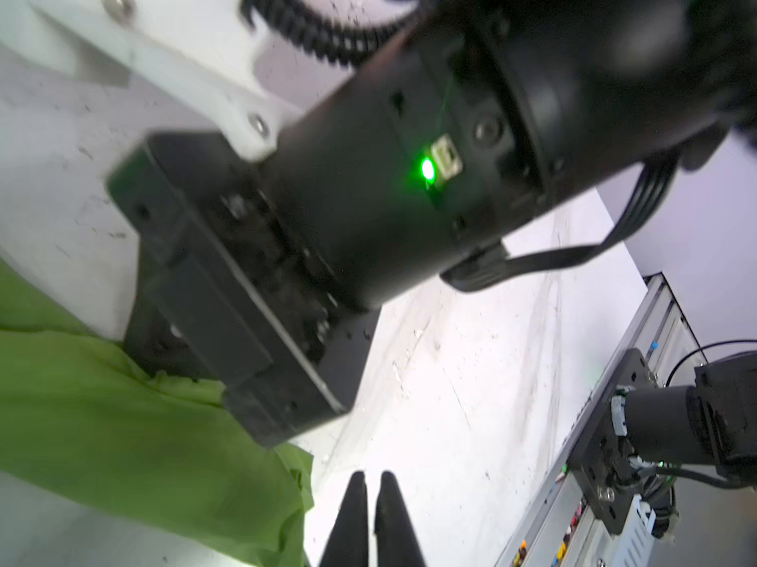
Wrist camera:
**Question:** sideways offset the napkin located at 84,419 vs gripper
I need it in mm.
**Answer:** left: 106

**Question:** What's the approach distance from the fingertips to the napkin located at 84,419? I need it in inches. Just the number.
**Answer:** 1.3

